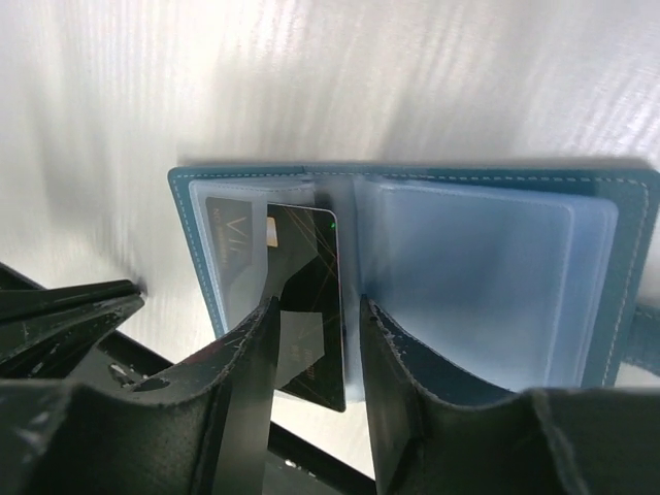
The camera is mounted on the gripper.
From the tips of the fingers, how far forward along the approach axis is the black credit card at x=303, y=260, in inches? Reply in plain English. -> Approx. 0.4 inches.
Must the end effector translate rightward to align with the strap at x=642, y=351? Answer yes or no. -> yes
